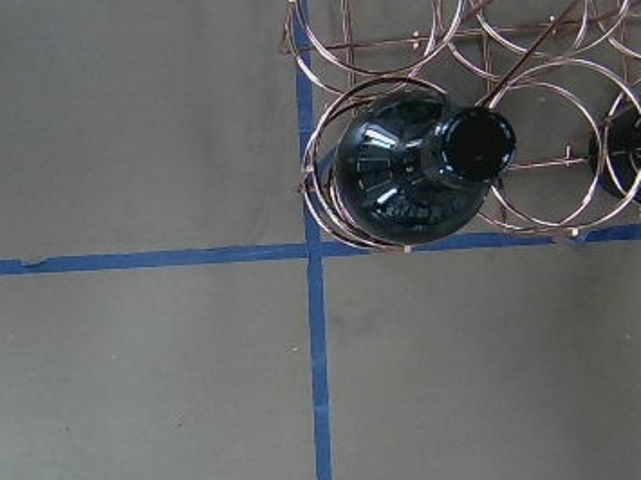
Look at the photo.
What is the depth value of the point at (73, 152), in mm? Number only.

532

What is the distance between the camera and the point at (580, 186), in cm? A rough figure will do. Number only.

56

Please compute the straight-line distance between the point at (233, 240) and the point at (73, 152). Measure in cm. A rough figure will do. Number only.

12

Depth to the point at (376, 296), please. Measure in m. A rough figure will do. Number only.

0.55

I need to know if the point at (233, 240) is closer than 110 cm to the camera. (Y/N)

Y

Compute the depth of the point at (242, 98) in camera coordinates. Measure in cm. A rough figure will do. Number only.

54

